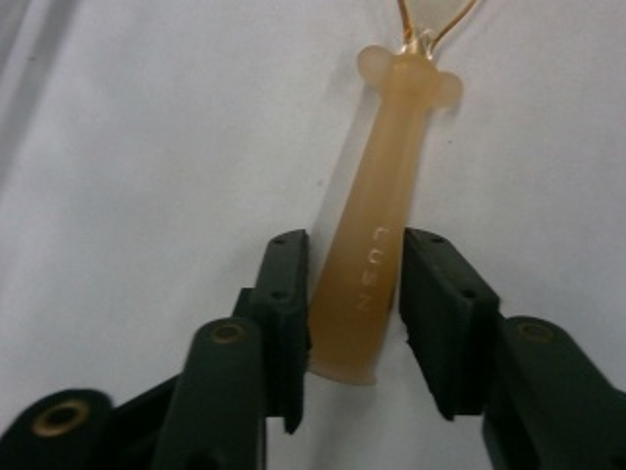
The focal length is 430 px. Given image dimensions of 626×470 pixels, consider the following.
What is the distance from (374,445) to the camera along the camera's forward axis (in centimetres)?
10.9

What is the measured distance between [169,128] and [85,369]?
0.224 feet

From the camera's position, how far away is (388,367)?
0.109 metres

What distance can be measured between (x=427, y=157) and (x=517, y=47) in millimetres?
38

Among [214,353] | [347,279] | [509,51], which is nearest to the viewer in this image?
[214,353]

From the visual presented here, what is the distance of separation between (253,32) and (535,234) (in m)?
0.092

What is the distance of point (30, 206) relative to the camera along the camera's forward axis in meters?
0.117

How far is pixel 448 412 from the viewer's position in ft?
0.243

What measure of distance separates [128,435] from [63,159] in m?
0.086

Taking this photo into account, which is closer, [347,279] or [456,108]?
[347,279]

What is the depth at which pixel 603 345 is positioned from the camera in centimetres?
10.6

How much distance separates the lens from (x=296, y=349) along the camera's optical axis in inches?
2.76

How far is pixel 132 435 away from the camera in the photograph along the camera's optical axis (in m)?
0.061

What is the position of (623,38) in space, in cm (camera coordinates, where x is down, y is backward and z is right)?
(-5.1, -10.9, 8.1)

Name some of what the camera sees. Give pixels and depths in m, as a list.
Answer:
- amber translucent handle (374,243): 0.090 m

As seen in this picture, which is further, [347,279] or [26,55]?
[26,55]

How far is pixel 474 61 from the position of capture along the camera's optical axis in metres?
0.111

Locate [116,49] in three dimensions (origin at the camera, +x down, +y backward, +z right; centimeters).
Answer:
(-5.1, -11.7, -5.4)
